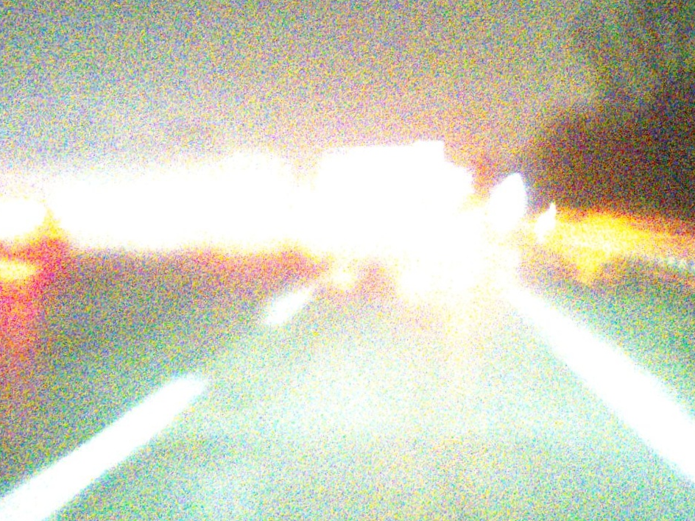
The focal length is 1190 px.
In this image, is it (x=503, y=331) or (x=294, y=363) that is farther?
(x=503, y=331)

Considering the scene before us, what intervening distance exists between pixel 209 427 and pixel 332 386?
199 centimetres

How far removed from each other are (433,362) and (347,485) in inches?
208

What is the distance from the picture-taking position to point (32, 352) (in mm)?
13101

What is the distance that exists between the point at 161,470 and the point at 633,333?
882 cm

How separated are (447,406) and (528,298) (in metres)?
11.4

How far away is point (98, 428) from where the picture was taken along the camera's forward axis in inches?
329

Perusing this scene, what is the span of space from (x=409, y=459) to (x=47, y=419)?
9.39ft

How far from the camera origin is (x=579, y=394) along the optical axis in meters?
9.91

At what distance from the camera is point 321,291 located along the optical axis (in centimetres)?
2177

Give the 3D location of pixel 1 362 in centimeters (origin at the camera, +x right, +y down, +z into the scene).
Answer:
(-331, 93, 1180)

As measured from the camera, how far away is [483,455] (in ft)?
24.7

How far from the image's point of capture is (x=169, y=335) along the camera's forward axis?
14.5m

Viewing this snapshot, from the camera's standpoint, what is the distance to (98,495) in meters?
6.76

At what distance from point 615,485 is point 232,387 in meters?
4.41

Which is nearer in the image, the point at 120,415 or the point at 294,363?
the point at 120,415

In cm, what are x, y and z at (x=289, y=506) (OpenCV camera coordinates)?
(-30, 125, 644)

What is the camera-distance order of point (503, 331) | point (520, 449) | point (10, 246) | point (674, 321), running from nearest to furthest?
1. point (520, 449)
2. point (503, 331)
3. point (674, 321)
4. point (10, 246)

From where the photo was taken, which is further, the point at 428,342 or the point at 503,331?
the point at 503,331

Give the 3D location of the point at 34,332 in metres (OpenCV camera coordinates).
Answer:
(-3.69, 0.80, 14.53)

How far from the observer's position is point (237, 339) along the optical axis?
47.0 feet

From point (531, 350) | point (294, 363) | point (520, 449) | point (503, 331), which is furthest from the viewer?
point (503, 331)

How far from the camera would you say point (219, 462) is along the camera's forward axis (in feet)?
24.4
